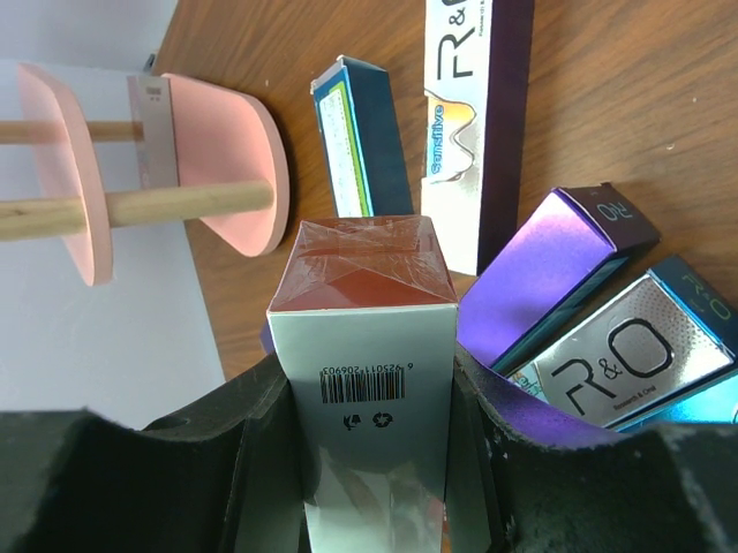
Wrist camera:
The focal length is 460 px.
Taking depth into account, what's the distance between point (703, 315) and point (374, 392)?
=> 0.158 m.
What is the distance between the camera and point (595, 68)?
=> 0.228 m.
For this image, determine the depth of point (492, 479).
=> 0.062 m.
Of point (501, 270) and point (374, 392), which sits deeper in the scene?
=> Point (501, 270).
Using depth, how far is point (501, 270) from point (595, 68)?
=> 0.113 m.
